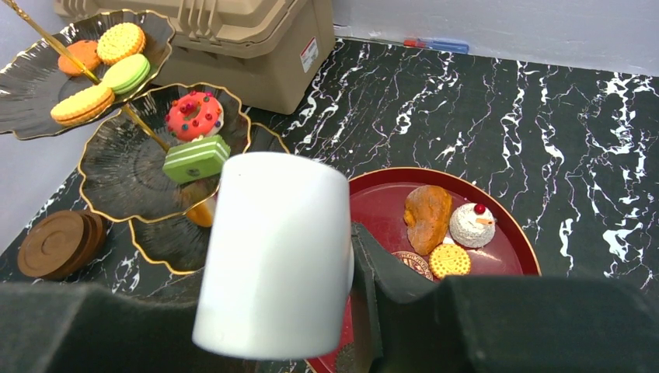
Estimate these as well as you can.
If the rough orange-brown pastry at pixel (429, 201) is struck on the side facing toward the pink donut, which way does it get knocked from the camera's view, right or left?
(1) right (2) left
(1) right

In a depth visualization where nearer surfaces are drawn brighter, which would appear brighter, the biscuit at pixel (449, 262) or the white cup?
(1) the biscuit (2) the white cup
(2) the white cup

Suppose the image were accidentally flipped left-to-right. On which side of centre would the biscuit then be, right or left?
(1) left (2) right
(1) left

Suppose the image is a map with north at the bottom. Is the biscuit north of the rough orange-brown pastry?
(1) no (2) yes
(2) yes

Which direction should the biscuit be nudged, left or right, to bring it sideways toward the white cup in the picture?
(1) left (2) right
(1) left

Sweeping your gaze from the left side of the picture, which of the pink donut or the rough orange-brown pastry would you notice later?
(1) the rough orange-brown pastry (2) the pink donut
(1) the rough orange-brown pastry

